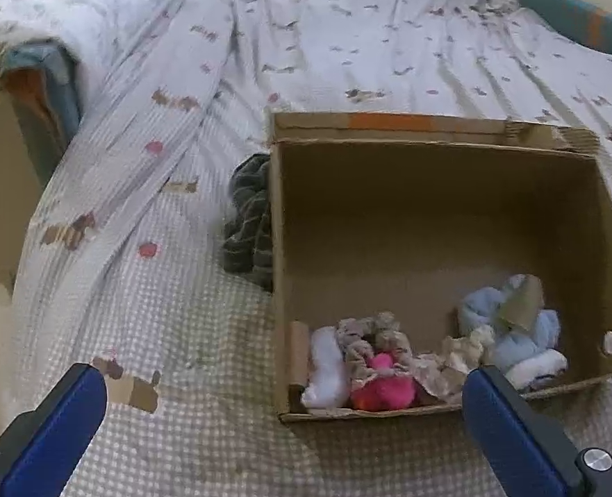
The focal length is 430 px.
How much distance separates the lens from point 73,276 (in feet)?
1.28

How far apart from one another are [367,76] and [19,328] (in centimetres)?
70.0

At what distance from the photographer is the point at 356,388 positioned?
28.9 cm

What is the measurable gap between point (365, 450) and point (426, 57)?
3.067 feet

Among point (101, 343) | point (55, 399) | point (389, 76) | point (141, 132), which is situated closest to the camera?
point (55, 399)

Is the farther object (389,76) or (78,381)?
(389,76)

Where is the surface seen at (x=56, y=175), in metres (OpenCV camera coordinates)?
(-0.330, -0.096, 0.493)

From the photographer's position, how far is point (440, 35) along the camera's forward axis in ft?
3.67

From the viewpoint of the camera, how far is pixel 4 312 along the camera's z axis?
3.087 feet

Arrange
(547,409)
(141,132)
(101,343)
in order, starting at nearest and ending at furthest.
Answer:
(547,409), (101,343), (141,132)

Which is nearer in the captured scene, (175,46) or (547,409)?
(547,409)

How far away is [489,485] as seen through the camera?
24.8 cm

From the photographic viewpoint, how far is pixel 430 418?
280 mm

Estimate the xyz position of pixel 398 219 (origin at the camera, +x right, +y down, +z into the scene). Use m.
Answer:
(0.085, -0.026, 0.386)

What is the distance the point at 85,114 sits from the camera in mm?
534

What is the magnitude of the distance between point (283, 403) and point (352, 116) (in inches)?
13.53

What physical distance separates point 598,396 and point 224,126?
0.59 metres

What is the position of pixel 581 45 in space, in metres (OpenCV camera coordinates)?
(0.925, -0.665, 1.088)

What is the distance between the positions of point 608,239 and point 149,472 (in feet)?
1.32

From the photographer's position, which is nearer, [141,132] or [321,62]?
[141,132]

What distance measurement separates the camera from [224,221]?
1.504ft

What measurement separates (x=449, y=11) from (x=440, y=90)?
81.8 cm

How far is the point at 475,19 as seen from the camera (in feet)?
4.24
